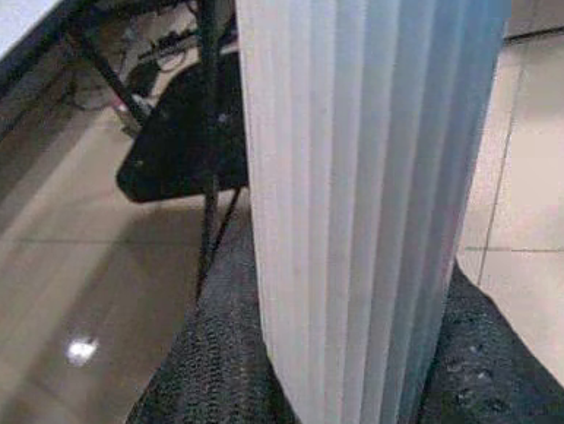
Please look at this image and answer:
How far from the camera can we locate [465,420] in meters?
0.061

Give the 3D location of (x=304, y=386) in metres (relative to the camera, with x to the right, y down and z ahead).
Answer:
(0.003, 0.019, 0.065)

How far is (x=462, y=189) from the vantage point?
0.058 m

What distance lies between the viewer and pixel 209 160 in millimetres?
800

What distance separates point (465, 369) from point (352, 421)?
0.046 ft

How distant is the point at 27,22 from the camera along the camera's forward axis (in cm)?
61.3

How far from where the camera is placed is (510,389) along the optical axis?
0.204ft

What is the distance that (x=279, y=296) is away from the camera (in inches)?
2.43

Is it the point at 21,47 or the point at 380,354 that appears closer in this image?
the point at 380,354

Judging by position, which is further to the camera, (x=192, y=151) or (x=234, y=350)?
(x=192, y=151)

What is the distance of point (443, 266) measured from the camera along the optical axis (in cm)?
6.0

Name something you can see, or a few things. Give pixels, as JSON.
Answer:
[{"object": "ribbed pale handle", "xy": [373, 141]}]

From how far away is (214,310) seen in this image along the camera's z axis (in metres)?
0.071

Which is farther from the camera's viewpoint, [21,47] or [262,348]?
[21,47]

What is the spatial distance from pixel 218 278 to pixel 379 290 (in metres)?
0.025

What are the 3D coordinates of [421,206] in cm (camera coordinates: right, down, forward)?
(1.3, 0.0, 5.5)
